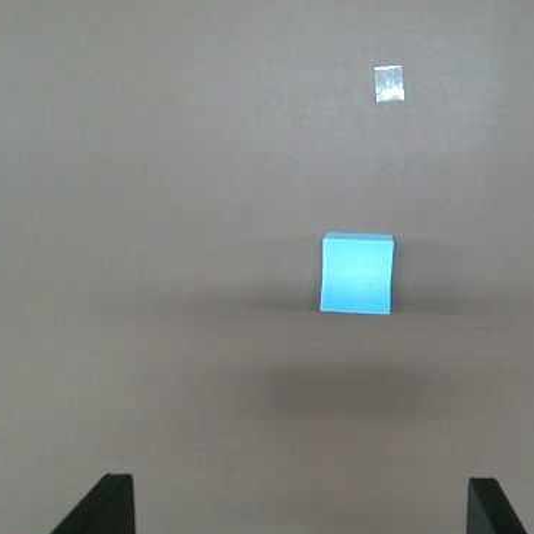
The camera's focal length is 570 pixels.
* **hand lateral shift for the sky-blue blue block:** right: 23 mm
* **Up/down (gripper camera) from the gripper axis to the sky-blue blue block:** up
